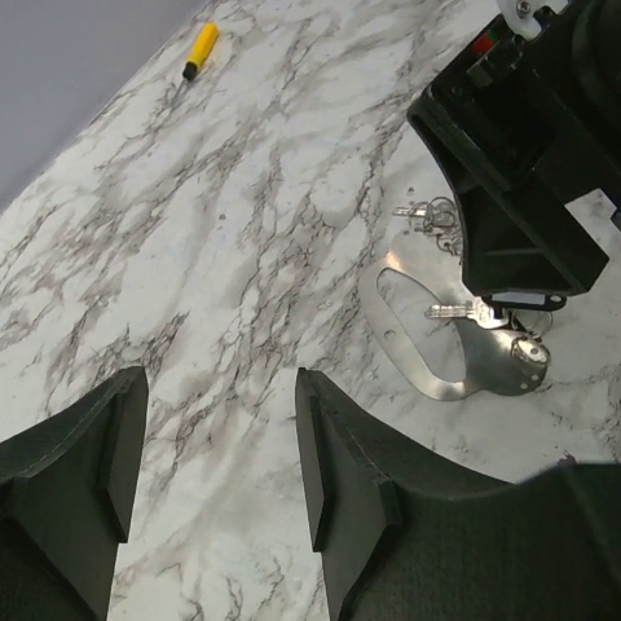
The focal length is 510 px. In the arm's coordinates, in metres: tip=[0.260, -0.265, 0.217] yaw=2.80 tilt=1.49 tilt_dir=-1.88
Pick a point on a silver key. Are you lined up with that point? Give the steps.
Silver key: at (479, 311)
Going straight down, the gripper lands at: (344, 526)
Gap right in the picture ≈ 0.108 m
Gap up in the picture ≈ 0.129 m
Picture right, in the arm's axes = (cos(yaw), sin(yaw)) = (cos(2.80), sin(2.80)) = (-0.942, 0.335)
Picture up, in the arm's axes = (-sin(yaw), cos(yaw)) = (-0.335, -0.942)
Move = gap right * picture right + gap up * picture up = 0.108 * (-0.942, 0.335) + 0.129 * (-0.335, -0.942) = (-0.145, -0.085) m
New position = tip + move = (0.260, -0.265) + (-0.145, -0.085) = (0.115, -0.350) m
Distance to move = sqrt((-0.145)^2 + (-0.085)^2) = 0.168 m
Lined up (within 0.02 m)? 0.168 >= 0.02, so no
